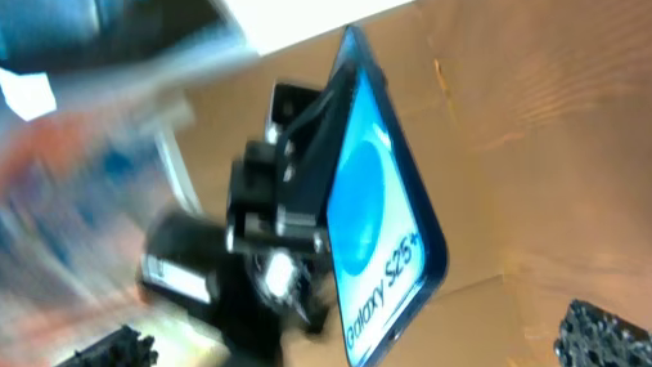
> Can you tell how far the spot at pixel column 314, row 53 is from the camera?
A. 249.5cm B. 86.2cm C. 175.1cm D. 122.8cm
B
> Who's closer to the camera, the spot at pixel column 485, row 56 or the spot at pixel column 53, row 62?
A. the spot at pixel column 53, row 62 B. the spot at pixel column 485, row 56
B
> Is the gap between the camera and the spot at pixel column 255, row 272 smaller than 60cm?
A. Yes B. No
A
